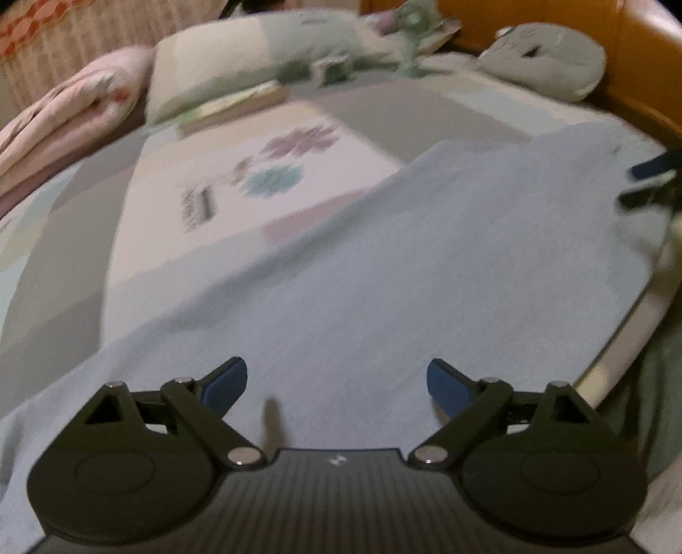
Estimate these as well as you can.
Comparing the point at <430, 166> and the pale green pillow at <255, 56>, the smaller distance from the camera belongs to the point at <430, 166>.
Between the patchwork bedspread at <383, 119> and the point at <496, 282>, the one lying at greater depth is the patchwork bedspread at <383, 119>.
The light blue garment at <383, 264> is at a depth of two hundred thirty-six millimetres.
